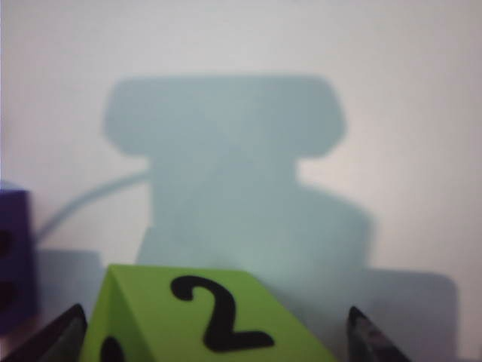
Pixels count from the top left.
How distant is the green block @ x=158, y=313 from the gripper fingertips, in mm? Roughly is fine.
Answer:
18 mm
